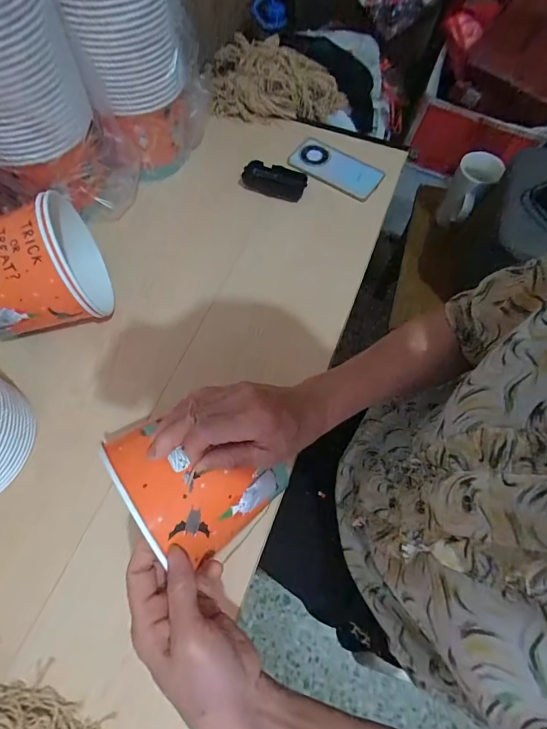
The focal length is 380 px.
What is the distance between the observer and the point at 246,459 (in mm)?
335

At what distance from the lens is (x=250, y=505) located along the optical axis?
1.193 feet

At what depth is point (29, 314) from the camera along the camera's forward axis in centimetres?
44.8

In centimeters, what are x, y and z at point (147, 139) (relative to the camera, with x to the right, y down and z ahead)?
(-19.4, -34.7, 56.4)

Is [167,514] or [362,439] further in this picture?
[362,439]

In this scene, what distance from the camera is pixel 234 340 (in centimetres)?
57.9

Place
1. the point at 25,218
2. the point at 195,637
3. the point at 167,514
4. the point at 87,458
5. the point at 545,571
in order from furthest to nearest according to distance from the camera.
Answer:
the point at 87,458 > the point at 25,218 > the point at 167,514 > the point at 195,637 > the point at 545,571

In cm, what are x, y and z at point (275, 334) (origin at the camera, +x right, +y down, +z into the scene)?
(0.2, -4.7, 57.9)

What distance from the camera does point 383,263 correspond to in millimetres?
1252

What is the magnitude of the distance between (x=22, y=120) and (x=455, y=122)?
3.937 feet

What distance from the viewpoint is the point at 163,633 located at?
0.932 feet

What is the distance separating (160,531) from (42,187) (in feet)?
1.63

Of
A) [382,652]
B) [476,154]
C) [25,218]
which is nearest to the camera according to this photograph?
[25,218]

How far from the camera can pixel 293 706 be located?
0.29 metres

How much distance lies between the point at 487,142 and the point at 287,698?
1.47 metres

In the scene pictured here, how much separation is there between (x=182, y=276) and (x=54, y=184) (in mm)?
228

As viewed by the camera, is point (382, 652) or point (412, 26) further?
point (412, 26)

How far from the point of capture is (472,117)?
1.13 meters

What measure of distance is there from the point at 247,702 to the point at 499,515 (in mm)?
216

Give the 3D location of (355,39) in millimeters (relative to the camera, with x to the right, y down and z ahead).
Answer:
(233, -928, 1050)

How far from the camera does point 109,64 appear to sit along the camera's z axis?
459mm

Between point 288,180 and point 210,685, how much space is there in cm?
66.8

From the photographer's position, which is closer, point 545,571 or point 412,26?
point 545,571
